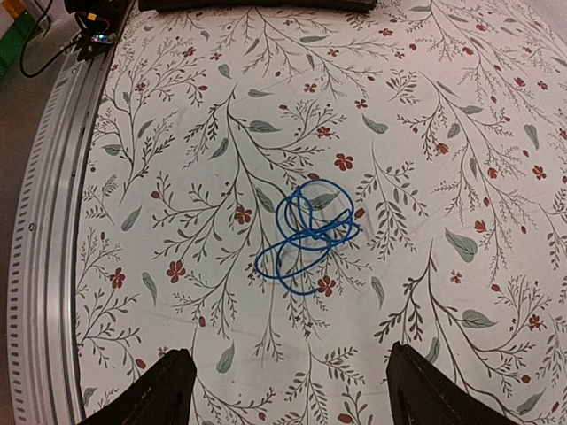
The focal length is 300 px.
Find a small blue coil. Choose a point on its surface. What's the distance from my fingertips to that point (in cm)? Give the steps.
Where the fingertips would meet: pixel (288, 364), depth ≈ 9.3 cm
Small blue coil: pixel (302, 207), depth ≈ 24.2 cm
Forward = object depth − fingertip depth = 24.2 − 9.3 = 14.9 cm
Right of the fingertips ≈ 1.3 cm
Down from the fingertips ≈ -5.4 cm
Distance = √(forward² + right² + down²) = √(14.9² + 1.3² + (-5.4)²) = 15.9 cm
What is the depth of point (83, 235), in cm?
26.4
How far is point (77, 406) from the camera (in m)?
0.199
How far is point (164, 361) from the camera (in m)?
0.082
